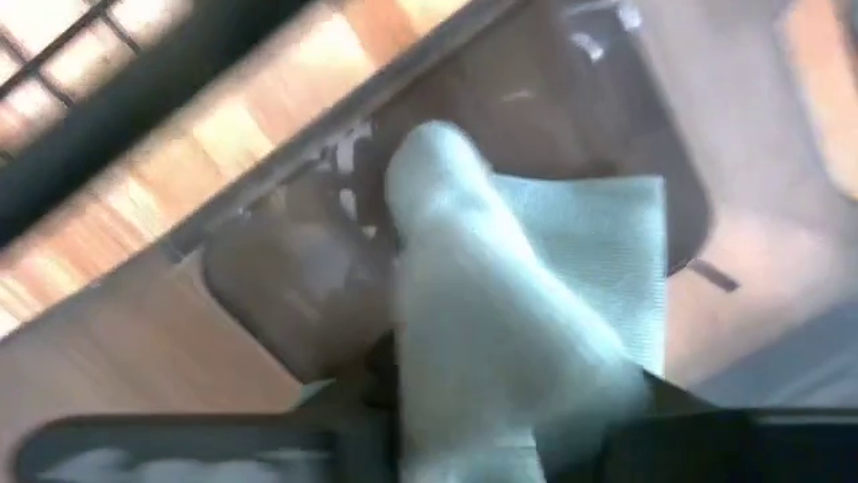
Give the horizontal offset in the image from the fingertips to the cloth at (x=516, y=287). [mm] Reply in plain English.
About 6 mm right, I think.
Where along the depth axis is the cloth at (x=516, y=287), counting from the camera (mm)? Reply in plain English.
It's about 90 mm away.
